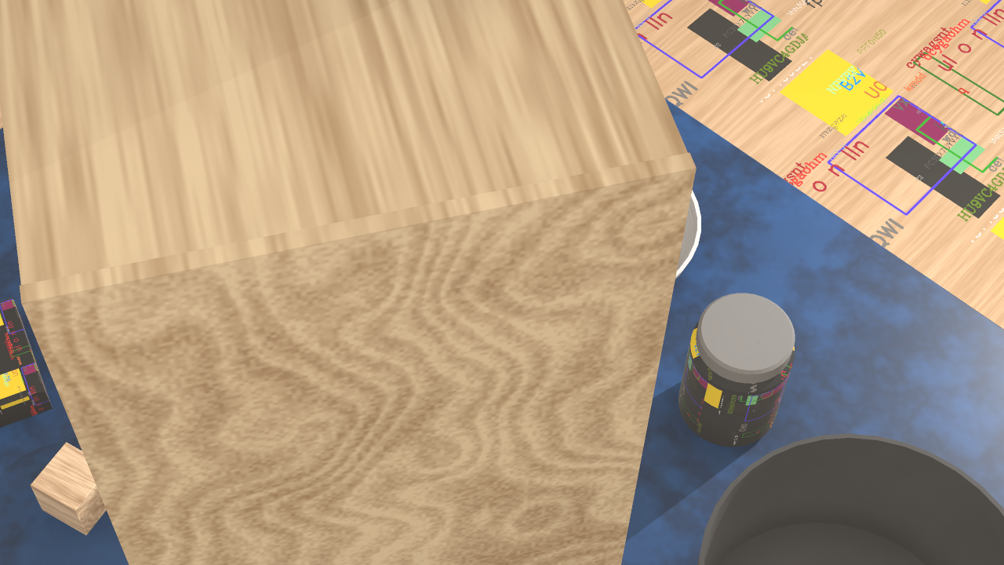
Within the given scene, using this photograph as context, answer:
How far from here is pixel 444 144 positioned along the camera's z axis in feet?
1.909

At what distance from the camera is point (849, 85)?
2257 millimetres

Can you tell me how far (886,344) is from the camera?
3.792 ft

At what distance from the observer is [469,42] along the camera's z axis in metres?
0.611

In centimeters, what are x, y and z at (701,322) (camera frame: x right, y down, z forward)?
(13.1, 2.7, 104.5)

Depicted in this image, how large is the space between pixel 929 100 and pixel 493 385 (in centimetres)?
171.8

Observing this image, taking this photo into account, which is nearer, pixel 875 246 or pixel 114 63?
pixel 114 63

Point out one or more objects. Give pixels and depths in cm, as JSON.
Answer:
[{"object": "cube", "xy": [69, 490], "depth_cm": 103.5}]

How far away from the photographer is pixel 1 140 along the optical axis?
4.099ft

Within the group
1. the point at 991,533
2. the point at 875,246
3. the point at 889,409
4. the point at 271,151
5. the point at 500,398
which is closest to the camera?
the point at 271,151

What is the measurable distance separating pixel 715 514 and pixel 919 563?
0.620 feet

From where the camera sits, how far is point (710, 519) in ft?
3.102

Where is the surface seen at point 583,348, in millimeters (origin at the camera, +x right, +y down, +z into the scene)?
(34, 28, 661)

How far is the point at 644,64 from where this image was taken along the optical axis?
60.6 centimetres

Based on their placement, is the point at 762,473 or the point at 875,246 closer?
the point at 762,473

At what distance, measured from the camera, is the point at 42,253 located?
0.551 metres

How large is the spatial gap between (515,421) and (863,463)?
38.2 centimetres

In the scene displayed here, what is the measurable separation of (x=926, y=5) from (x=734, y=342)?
4.820ft
